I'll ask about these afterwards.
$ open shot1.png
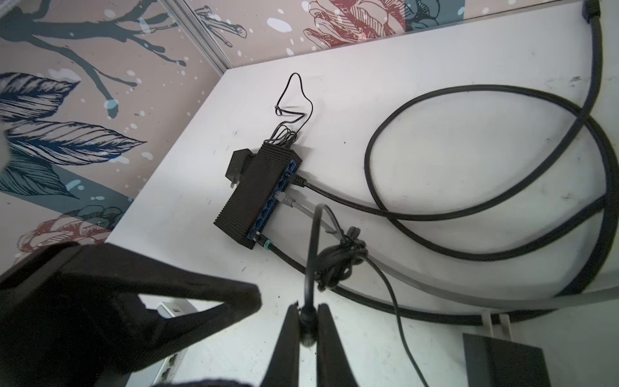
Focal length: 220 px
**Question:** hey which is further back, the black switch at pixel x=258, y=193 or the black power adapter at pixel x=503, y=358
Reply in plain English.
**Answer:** Ranking the black switch at pixel x=258, y=193 and the black power adapter at pixel x=503, y=358 by depth, the farther comes out as the black switch.

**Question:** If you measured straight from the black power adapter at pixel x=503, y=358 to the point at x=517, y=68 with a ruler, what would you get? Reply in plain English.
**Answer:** The point at x=517, y=68 lies at a distance from the black power adapter at pixel x=503, y=358 of about 11.0 in.

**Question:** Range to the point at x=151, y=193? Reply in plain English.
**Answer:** The point at x=151, y=193 appears at a camera distance of 20.2 in.

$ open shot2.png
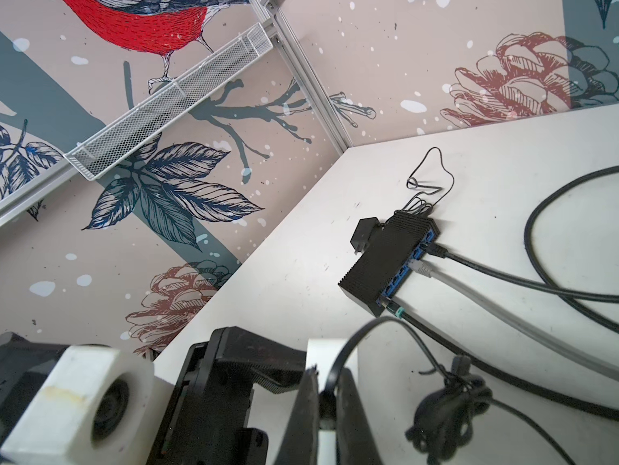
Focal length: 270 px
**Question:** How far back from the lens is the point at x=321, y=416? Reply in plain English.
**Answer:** The image puts the point at x=321, y=416 at a depth of 3.3 in.

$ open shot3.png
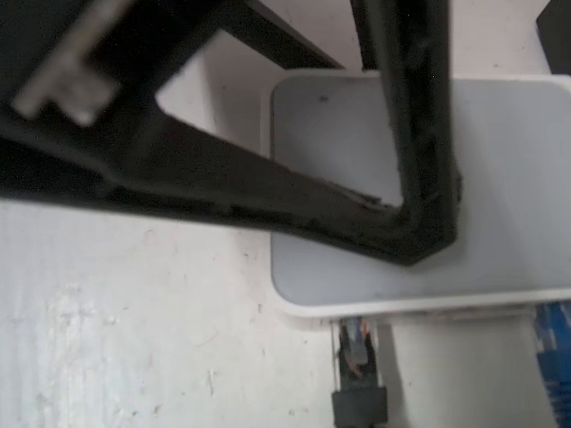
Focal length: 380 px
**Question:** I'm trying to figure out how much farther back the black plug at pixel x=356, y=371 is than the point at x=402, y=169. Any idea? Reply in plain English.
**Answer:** The range offset of the black plug at pixel x=356, y=371 beyond the point at x=402, y=169 is 1.0 in.

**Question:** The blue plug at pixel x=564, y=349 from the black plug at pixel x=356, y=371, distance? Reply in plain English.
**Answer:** The actual distance between the blue plug at pixel x=564, y=349 and the black plug at pixel x=356, y=371 is close to 2.3 in.

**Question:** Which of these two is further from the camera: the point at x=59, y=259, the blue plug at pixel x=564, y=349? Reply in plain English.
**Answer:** Ranking the point at x=59, y=259 and the blue plug at pixel x=564, y=349 by depth, the farther comes out as the point at x=59, y=259.

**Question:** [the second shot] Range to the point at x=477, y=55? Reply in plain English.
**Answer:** The camera sees the point at x=477, y=55 at a depth of 17.9 in.

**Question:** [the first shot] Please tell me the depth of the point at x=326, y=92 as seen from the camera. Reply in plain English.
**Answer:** Looking through the camera, the point at x=326, y=92 is about 15.1 in away.

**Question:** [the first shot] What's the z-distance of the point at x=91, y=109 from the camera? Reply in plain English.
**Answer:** The camera sees the point at x=91, y=109 at a depth of 19.6 in.

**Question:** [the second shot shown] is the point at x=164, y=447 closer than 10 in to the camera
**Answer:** Yes

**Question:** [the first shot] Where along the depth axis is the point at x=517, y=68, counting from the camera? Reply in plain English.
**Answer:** The depth of the point at x=517, y=68 is 9.7 in.

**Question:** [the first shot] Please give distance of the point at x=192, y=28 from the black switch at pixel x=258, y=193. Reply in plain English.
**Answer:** From the point at x=192, y=28 to the black switch at pixel x=258, y=193 it is 23.2 in.

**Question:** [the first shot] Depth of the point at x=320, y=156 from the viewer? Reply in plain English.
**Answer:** The depth of the point at x=320, y=156 is 12.6 in.

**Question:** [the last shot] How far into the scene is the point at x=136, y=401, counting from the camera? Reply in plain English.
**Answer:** From where the picture was taken, the point at x=136, y=401 is about 4.0 in away.

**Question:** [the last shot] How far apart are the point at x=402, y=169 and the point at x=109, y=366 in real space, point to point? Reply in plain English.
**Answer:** The vector from the point at x=402, y=169 to the point at x=109, y=366 has a length of 3.5 in.

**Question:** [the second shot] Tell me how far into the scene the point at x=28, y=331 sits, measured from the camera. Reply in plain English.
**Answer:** The depth of the point at x=28, y=331 is 22.2 in.

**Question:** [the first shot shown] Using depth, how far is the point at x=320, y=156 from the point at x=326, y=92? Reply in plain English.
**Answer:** A string stretched from the point at x=320, y=156 to the point at x=326, y=92 would measure 5.2 in.

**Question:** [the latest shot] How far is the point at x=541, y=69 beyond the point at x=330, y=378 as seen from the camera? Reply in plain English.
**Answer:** Subtracting the depth of the point at x=330, y=378 from that of the point at x=541, y=69 gives 1.8 in.

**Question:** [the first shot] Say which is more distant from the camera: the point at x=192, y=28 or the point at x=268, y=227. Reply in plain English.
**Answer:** Comparing how far the point at x=192, y=28 and the point at x=268, y=227 are from the camera, the farther is the point at x=192, y=28.

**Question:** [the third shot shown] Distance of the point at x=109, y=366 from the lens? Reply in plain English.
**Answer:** Seen from the camera, the point at x=109, y=366 lies at a depth of 4.2 in.

